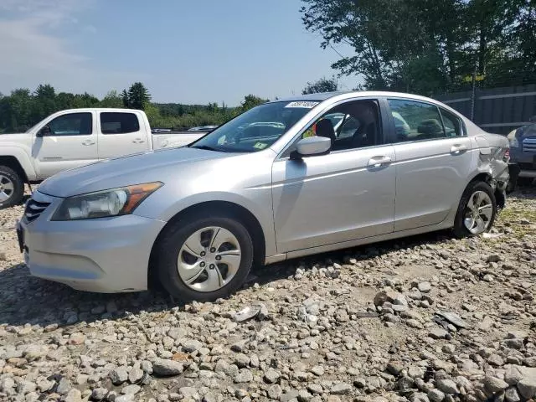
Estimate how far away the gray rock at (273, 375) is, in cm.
262.3
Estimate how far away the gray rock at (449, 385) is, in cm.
244.5
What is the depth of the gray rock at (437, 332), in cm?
303.7
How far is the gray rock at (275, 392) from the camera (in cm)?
248.6
